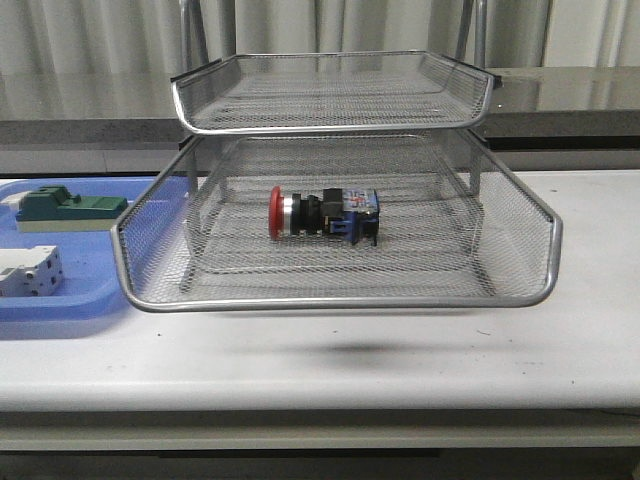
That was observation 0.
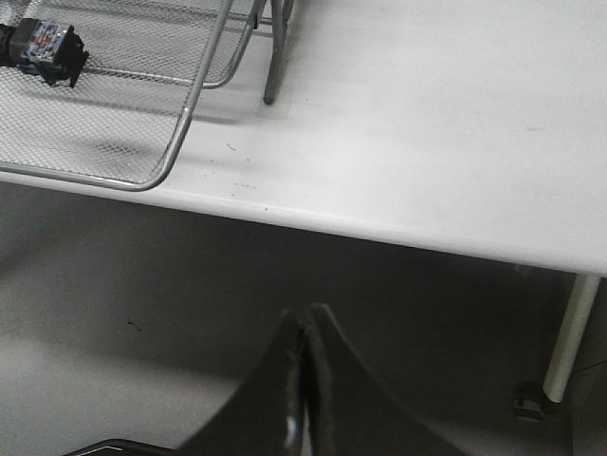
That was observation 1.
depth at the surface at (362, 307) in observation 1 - 1.10 m
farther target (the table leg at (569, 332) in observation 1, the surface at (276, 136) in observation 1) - the table leg at (569, 332) in observation 1
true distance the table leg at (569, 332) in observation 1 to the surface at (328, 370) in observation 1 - 0.93 m
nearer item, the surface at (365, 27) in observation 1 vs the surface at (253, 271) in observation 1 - the surface at (365, 27) in observation 1
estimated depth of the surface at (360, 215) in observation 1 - 0.39 m
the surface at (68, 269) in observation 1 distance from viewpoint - 1.18 m
